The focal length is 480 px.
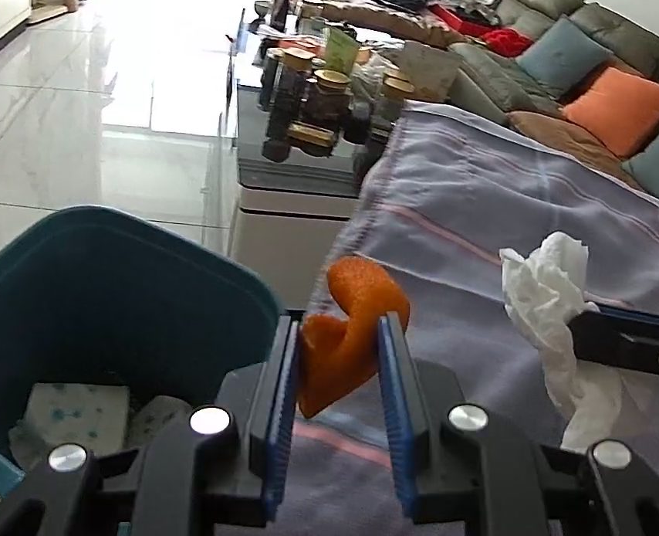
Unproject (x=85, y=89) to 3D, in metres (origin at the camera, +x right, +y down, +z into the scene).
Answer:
(-1.051, -0.725, 1.730)

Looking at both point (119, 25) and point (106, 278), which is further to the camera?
point (119, 25)

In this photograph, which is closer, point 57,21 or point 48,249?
point 48,249

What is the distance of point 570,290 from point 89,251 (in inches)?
11.81

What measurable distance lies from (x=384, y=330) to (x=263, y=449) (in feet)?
0.162

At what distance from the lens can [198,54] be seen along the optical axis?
2.253m

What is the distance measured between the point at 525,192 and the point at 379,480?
277 millimetres

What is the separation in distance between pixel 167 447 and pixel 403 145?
34.7 centimetres

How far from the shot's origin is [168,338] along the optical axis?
13.61 inches

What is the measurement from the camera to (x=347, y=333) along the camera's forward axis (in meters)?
0.132

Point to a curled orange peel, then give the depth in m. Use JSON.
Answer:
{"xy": [349, 334], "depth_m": 0.132}

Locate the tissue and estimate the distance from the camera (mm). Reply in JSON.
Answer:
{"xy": [545, 287], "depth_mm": 168}

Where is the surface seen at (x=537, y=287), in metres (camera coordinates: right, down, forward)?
(0.079, 0.009, 0.171)

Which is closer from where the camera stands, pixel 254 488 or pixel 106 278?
pixel 254 488

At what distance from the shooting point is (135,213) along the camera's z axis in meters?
1.302

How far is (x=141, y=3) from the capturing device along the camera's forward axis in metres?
2.721

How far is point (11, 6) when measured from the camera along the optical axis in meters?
1.764

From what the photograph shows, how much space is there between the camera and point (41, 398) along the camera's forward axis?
0.998 feet

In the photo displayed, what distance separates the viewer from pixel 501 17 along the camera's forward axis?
251.0 centimetres
